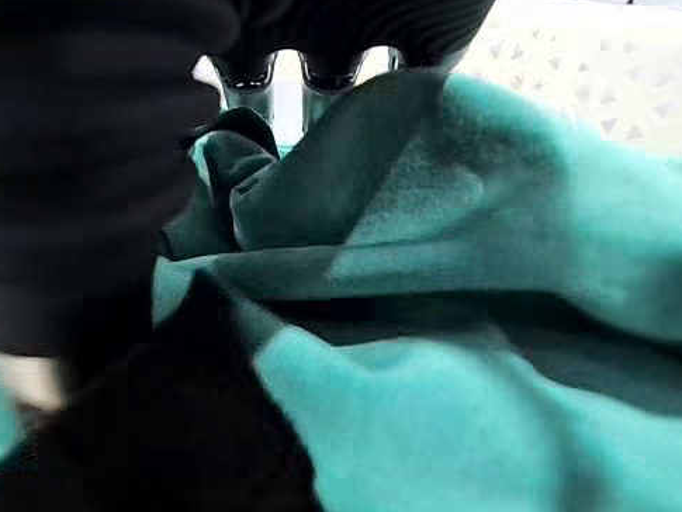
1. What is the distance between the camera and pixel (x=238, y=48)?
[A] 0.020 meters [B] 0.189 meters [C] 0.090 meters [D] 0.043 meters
C
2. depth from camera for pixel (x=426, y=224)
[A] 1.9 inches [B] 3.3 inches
B
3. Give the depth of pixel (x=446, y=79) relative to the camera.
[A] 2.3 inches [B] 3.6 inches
B
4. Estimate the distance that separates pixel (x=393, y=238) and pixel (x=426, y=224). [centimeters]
0.6 centimeters
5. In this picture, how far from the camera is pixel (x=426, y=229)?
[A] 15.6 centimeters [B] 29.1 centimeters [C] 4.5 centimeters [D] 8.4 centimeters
D
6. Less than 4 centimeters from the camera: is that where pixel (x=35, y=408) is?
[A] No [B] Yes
A
